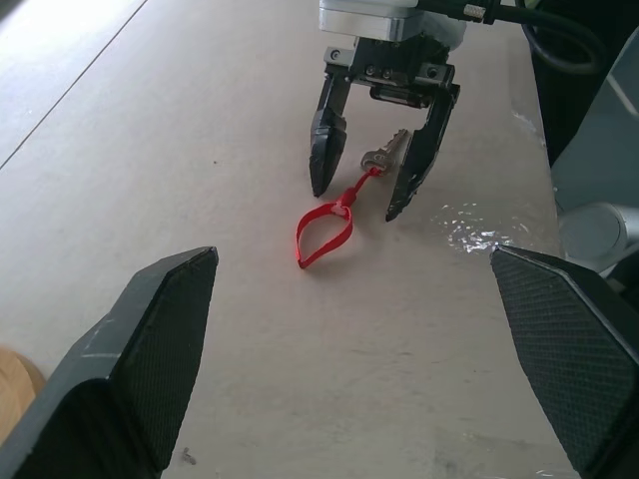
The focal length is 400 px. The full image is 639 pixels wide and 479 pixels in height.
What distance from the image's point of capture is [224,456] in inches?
6.71

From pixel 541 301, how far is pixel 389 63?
0.18m

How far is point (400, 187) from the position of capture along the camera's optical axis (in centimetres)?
22.9

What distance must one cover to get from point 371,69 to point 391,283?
4.81 inches

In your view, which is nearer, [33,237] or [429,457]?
[429,457]

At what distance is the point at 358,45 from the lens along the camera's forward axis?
0.726 ft

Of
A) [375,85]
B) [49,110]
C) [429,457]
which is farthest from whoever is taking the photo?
[49,110]

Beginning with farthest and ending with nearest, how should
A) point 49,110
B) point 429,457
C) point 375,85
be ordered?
point 49,110 → point 375,85 → point 429,457

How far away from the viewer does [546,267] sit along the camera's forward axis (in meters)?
0.08

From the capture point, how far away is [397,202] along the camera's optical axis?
0.765 ft

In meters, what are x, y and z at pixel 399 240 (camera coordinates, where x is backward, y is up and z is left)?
(-0.233, 0.000, -0.047)

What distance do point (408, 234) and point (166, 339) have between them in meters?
0.18

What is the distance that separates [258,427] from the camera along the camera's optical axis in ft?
0.58

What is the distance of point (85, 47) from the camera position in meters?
0.37

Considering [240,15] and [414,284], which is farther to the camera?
[240,15]

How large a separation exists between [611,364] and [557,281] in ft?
0.06

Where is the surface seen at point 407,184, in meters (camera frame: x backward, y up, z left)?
(-0.227, 0.033, -0.051)

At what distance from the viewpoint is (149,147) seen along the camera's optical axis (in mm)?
287

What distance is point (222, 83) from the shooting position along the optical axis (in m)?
0.33

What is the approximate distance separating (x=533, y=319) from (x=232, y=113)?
276mm

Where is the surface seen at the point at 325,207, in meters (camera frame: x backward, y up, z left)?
(-0.250, 0.022, -0.004)

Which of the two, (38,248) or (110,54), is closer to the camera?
(38,248)

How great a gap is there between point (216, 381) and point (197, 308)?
0.387 ft
